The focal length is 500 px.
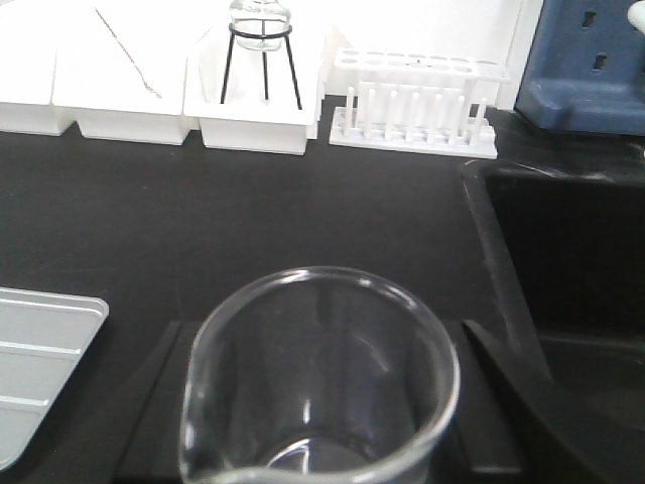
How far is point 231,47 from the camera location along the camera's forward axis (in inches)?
24.88

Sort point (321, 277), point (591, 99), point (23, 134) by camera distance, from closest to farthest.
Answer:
point (321, 277) < point (23, 134) < point (591, 99)

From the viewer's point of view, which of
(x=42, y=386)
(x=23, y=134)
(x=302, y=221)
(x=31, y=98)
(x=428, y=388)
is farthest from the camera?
(x=23, y=134)

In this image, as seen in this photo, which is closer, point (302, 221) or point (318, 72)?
point (302, 221)

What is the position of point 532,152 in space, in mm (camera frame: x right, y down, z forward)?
(284, -99, 672)

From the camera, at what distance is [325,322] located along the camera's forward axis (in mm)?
121

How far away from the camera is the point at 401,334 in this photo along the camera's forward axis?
0.112 meters

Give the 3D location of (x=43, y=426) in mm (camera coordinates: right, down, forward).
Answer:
(-183, 132, 332)

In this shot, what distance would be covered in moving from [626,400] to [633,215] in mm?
264

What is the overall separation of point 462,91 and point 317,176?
0.226m

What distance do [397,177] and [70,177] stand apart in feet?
1.256

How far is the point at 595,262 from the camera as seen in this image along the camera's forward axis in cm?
68.9

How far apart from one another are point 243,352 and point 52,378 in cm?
30.6

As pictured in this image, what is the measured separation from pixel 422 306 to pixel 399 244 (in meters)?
0.398

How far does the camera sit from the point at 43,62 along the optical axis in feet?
1.988

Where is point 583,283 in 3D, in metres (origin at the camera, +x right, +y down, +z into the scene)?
(0.372, 0.082, 0.712)

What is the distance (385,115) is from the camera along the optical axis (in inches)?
26.84

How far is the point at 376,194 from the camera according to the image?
1.899 ft

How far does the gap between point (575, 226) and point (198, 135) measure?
0.516 m

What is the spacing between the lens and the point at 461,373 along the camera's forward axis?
3.90 inches

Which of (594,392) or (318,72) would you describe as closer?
(318,72)

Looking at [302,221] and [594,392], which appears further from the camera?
[594,392]

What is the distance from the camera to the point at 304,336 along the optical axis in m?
0.120
